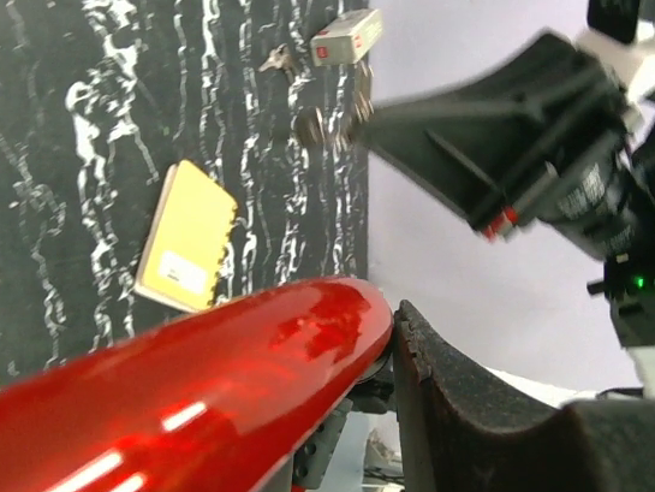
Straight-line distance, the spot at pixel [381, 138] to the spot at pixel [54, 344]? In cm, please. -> 23.8 cm
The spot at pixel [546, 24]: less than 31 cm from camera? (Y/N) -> N
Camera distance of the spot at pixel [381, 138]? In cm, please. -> 24.8 cm
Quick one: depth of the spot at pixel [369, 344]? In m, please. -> 0.099 m
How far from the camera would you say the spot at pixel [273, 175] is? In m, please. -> 0.556 m
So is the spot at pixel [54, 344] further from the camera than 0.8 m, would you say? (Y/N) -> N
